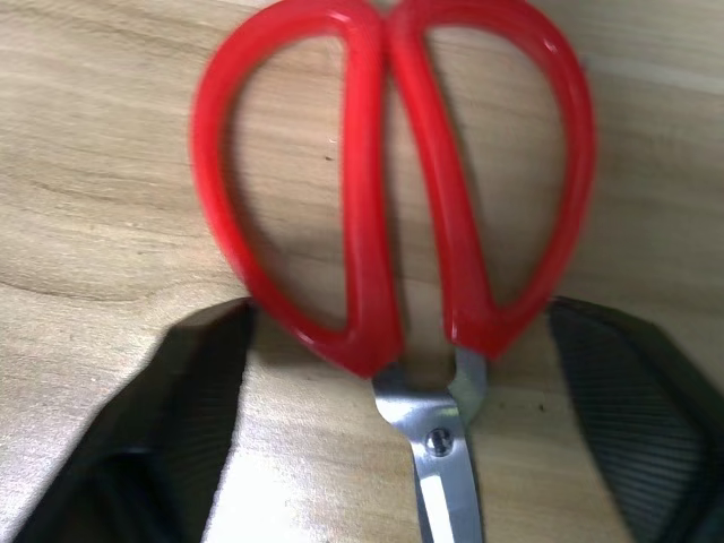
Not the pixel distance, the real one: how far is point column 246, row 28 from point column 319, row 72? Measure in cm.
Answer:
1.9 cm
what depth is point column 381, row 32 at
A) 9.9 cm
B) 15.2 cm
Answer:
A
What distance is point column 526, row 27 from the camera at?
A) 15.7 cm
B) 10.0 cm
Answer:
B
Depth estimate for point column 246, row 28, please.
A) 2.2 cm
B) 9.9 cm
C) 4.7 cm
Answer:
B
the camera and point column 319, row 72 less than 5 cm apart?
A) No
B) Yes
Answer:
A
Report the depth value at point column 67, row 140.
A) 2.3 cm
B) 1.1 cm
C) 10.5 cm
D) 4.9 cm
Answer:
C
